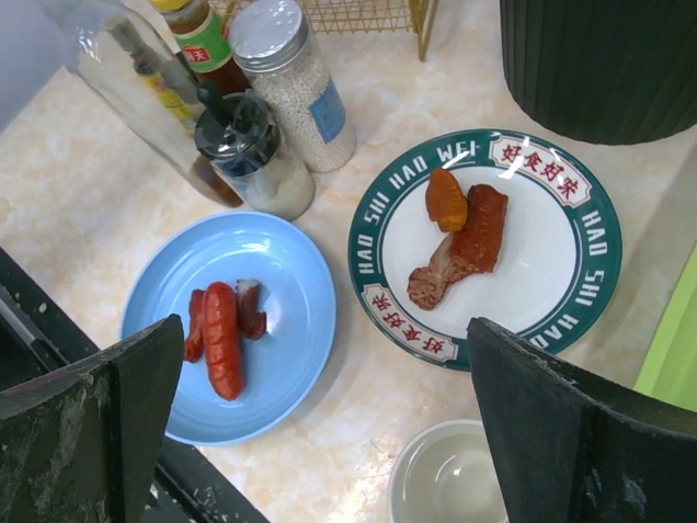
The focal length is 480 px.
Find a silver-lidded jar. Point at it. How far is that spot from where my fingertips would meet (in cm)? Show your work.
Where the fingertips would meet: at (324, 328), depth ≈ 14.9 cm
Silver-lidded jar: at (273, 45), depth ≈ 31.8 cm
Ahead = object depth - fingertip depth = 31.8 - 14.9 = 16.9 cm
Right of the fingertips ≈ -3.9 cm
Down from the fingertips ≈ -16.7 cm
Total distance = sqrt(ahead^2 + right^2 + down^2) = sqrt(16.9^2 + (-3.9)^2 + (-16.7)^2) = 24.1 cm
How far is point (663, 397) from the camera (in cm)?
30.3
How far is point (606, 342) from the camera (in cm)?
33.3
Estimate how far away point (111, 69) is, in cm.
31.3
